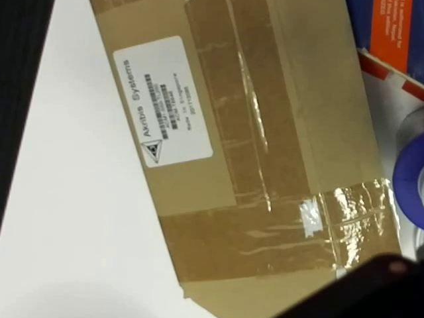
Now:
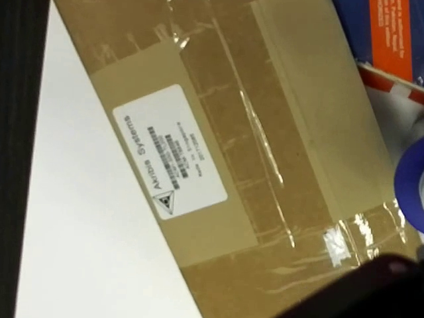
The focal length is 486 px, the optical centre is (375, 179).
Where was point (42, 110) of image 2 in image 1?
[48, 44]
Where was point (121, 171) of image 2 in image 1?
[116, 114]
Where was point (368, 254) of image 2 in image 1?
[343, 232]
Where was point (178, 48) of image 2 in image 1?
[183, 0]
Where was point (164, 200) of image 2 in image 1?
[152, 148]
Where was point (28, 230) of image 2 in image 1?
[19, 158]
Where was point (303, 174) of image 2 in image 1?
[287, 142]
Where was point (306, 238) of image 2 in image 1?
[283, 206]
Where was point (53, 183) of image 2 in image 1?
[49, 117]
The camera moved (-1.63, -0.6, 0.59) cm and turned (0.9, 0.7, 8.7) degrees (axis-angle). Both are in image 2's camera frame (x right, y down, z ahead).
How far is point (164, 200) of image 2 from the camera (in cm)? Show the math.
Same point in image 1: (152, 148)
Lens distortion: small
Without the rotation = (152, 148) rotated by (-0.9, -0.7, -8.7) degrees = (143, 190)
Shift in x = 143 - 164 = -21 px
Pixels from centre = 143 - 375 = -232 px
Depth = (focal length * move right - pixels from centre * move ahead) / shift = (486 * (-1.63) - (-232) * 0.59) / (-21) = (-792.18 - (-136.88)) / (-21) = -655.3 / (-21) = 31.2 cm
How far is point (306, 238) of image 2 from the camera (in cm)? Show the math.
Same point in image 1: (283, 206)
Lens distortion: small
Without the rotation = (283, 206) rotated by (-0.9, -0.7, -8.7) degrees = (282, 228)
Shift in x = 282 - 306 = -24 px
Pixels from centre = 282 - 375 = -93 px
Depth = (focal length * move right - pixels from centre * move ahead) / shift = (486 * (-1.63) - (-93) * 0.59) / (-24) = (-792.18 - (-54.87)) / (-24) = -737.31 / (-24) = 30.7 cm
